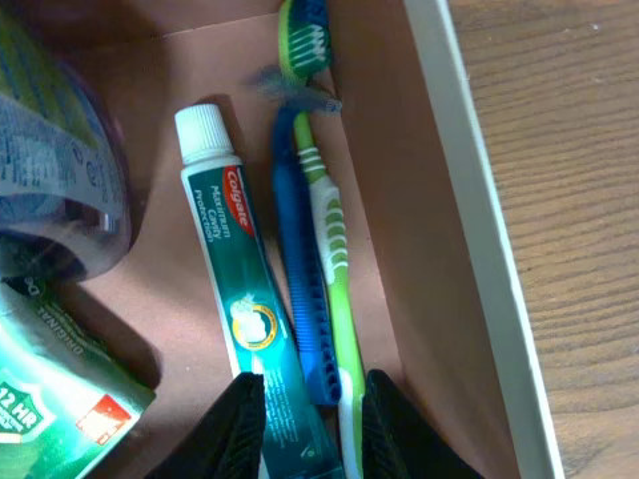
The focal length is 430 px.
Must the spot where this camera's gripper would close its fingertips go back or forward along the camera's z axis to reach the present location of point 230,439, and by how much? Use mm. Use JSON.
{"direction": "back", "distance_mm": 31}

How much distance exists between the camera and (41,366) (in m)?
0.125

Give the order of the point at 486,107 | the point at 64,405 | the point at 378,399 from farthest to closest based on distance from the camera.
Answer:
the point at 486,107 → the point at 64,405 → the point at 378,399

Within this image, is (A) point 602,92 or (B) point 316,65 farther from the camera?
(A) point 602,92

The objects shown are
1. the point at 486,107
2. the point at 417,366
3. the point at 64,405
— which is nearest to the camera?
the point at 64,405

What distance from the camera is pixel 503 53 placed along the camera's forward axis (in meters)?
0.182

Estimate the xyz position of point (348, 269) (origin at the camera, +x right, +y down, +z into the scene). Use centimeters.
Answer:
(1.1, 1.2, 16.9)

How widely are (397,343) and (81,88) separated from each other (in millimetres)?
144

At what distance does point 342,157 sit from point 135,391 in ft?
0.368

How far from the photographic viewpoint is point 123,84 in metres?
0.161

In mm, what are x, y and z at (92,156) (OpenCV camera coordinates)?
(-65, -24, 121)

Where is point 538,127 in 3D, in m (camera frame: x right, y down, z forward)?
(0.091, -0.047, 0.183)

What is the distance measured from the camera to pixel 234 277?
0.473 ft

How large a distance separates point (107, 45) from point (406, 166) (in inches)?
4.95

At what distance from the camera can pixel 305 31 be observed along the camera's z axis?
0.154 metres

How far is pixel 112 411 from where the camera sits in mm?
131

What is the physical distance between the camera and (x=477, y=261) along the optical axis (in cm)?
9.0

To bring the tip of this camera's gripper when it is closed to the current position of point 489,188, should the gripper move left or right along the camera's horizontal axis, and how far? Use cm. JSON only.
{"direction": "right", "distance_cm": 3.6}

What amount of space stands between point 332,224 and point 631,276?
0.432 feet

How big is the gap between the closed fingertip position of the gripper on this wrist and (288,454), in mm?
71

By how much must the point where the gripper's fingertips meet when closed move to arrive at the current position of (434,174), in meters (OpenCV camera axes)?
(0.031, -0.049, 0.004)

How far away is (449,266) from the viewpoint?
10.3cm

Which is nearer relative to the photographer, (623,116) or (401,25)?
(401,25)

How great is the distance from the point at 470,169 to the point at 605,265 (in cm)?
13.7

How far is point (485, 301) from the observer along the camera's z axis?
0.299ft

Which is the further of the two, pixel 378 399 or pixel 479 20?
pixel 479 20

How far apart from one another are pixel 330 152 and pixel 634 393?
0.161m
